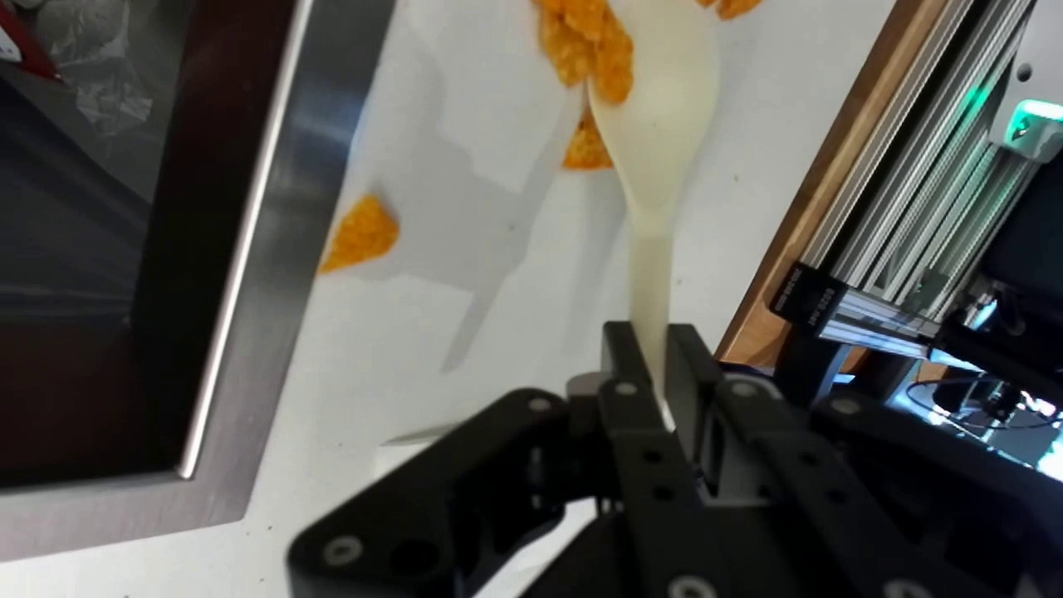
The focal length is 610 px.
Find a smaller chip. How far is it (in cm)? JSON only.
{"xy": [367, 233], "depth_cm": 14.6}
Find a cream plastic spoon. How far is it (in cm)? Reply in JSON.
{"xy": [651, 127], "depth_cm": 17.3}
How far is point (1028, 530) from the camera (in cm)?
9.2
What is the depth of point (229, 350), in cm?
13.9
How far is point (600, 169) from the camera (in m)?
0.19
